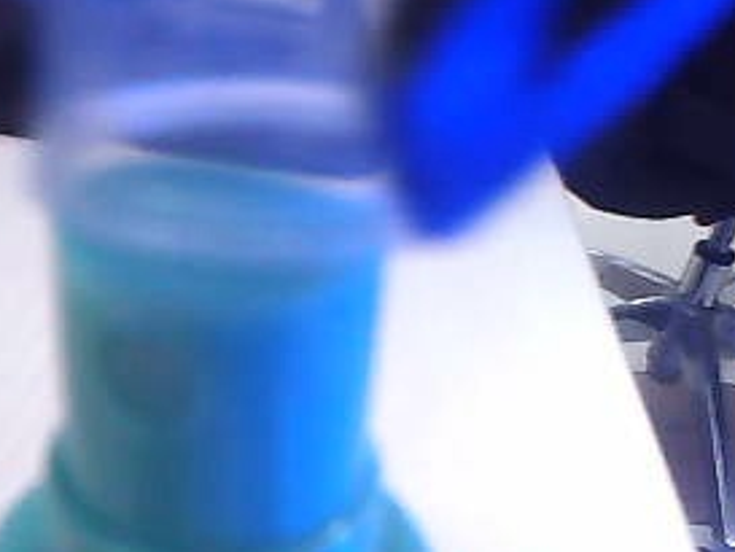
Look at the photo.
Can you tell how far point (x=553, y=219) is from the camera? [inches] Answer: Roughly 12.4 inches.
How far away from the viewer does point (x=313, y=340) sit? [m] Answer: Roughly 0.063 metres.
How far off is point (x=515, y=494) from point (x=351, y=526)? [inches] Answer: Roughly 6.2 inches.
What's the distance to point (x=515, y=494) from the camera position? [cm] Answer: Roughly 22.2 centimetres.
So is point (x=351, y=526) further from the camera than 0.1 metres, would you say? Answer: No.
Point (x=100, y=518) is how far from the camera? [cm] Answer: Roughly 6.5 centimetres.
